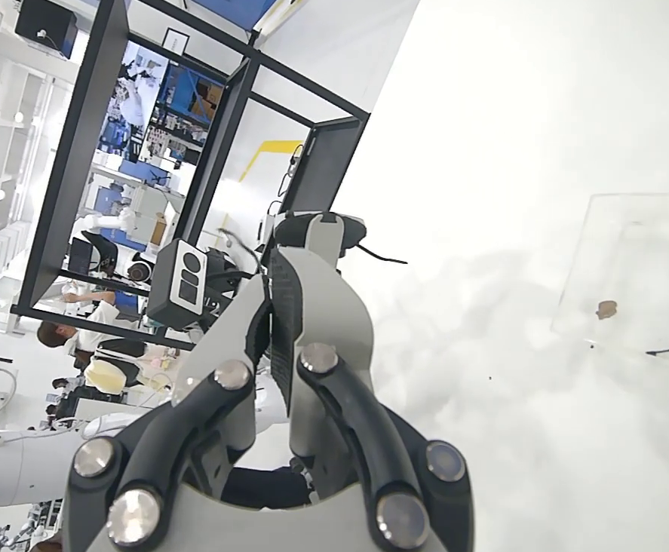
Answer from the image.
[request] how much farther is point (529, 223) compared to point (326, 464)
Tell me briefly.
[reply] Along the optical axis, point (529, 223) is offset behind point (326, 464) by 24.9 centimetres.
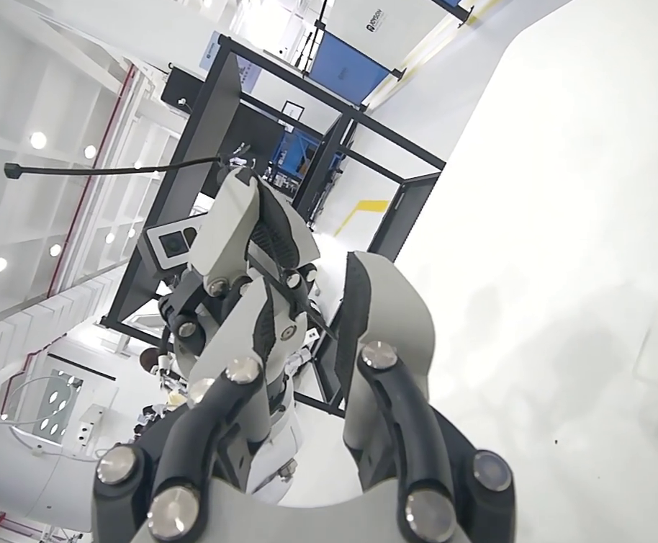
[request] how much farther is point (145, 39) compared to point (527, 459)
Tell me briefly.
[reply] Along the optical axis, point (145, 39) is offset behind point (527, 459) by 327.9 centimetres.
